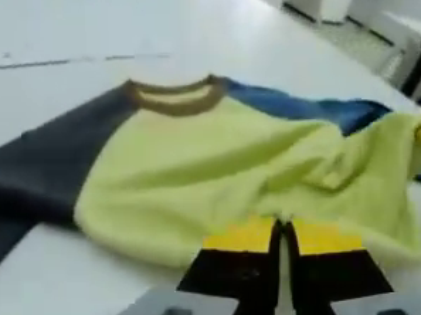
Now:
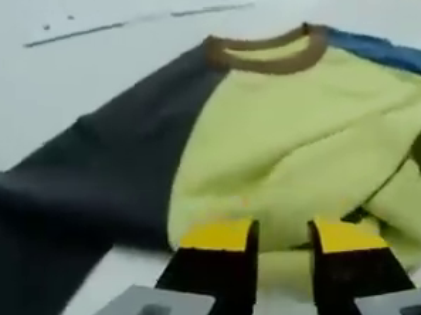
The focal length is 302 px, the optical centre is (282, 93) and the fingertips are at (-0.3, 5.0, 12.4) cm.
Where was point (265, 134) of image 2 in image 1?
[160, 160]
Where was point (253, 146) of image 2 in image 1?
[149, 169]
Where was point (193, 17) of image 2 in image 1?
[123, 61]
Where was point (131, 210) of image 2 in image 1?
[53, 201]
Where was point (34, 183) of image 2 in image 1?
out of view
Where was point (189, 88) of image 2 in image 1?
[106, 118]
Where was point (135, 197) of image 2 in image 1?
[56, 194]
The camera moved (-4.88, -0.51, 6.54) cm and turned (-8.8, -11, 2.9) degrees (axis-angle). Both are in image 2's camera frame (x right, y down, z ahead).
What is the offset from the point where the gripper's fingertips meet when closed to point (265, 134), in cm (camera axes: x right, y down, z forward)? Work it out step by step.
Same point in image 1: (160, 160)
Lens distortion: too large to triangulate
Estimated depth ≈ 20.8 cm
Right of the camera = (x − centre x) × depth / focal length = (265 − 282) × 20.8 / 302 = -1.2 cm
Down from the camera = (y − centre y) × depth / focal length = (134 − 93) × 20.8 / 302 = 2.8 cm
From the fingertips = (right, down, depth) − fingertips = (-1.2, 2.8, 20.8) − (-0.3, 5.0, 12.4) = (-0.9, -2.2, 8.4) cm
Between the fingers? no
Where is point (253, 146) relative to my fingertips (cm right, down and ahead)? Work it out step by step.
Same point in image 1: (149, 169)
Lens distortion: too large to triangulate
Estimated depth ≈ 19.7 cm
Right of the camera = (x − centre x) × depth / focal length = (253 − 282) × 19.7 / 302 = -1.9 cm
Down from the camera = (y − centre y) × depth / focal length = (146 − 93) × 19.7 / 302 = 3.5 cm
From the fingertips = (right, down, depth) − fingertips = (-1.9, 3.5, 19.7) − (-0.3, 5.0, 12.4) = (-1.6, -1.5, 7.3) cm
Between the fingers? no
